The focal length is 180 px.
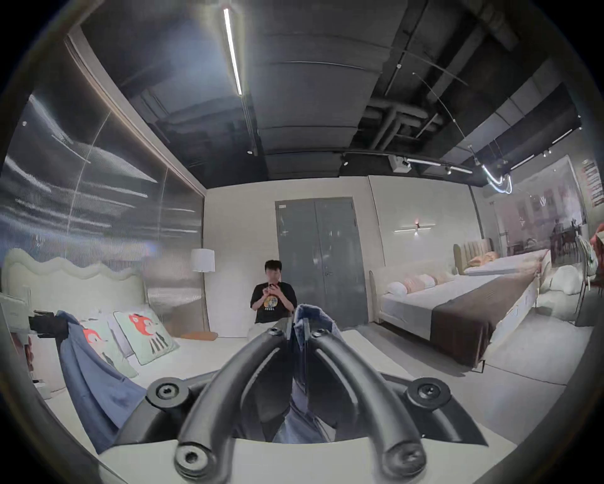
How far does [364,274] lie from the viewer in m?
3.035

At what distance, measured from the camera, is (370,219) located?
321.6 cm

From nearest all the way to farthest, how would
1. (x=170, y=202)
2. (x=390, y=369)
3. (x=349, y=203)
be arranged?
(x=390, y=369) < (x=170, y=202) < (x=349, y=203)

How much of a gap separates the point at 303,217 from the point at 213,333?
7.596 ft

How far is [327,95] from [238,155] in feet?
8.035

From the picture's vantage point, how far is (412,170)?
3.528 m

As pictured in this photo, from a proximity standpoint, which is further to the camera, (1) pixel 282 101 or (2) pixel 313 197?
(2) pixel 313 197

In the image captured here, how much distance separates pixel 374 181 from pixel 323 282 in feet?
7.402

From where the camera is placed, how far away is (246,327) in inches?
106.61

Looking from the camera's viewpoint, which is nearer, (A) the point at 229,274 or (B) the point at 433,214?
(A) the point at 229,274

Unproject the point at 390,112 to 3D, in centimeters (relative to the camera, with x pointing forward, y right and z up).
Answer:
(232.0, 153.8, 227.6)

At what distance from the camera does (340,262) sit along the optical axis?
3.056 metres

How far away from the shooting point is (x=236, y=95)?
1.858m

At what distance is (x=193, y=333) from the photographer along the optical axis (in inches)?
69.15

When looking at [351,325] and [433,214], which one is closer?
[351,325]

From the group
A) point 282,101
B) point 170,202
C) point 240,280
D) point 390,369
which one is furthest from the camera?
point 240,280

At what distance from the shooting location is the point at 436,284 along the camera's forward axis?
7.984 feet

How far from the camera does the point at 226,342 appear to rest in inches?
49.30

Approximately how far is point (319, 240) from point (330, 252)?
27.9cm

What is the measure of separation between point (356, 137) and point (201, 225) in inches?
144.85

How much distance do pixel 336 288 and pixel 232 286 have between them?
1760mm

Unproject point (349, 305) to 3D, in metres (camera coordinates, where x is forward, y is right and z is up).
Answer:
(2.940, 0.819, -1.080)

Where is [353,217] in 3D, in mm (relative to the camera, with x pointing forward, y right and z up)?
(3208, 957, 479)
